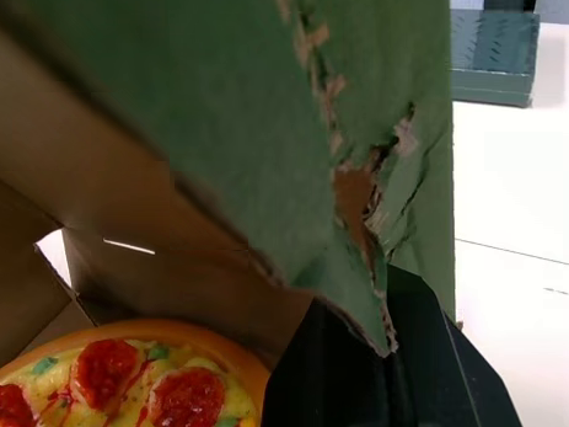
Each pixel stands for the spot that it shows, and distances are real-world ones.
the point at x=145, y=336 to the point at x=239, y=393 dist:
6.0 centimeters
the point at x=424, y=150 distance to camera:
7.5 centimeters
the point at x=86, y=314 range from camera:
27.6 centimeters
lens-to-point at x=215, y=390 distance:
20.5 centimeters
nearer to lens (the point at x=239, y=393 / the point at x=145, y=336):
The point at x=239, y=393
distance the point at x=424, y=150 to the point at x=215, y=390:
16.4 centimeters
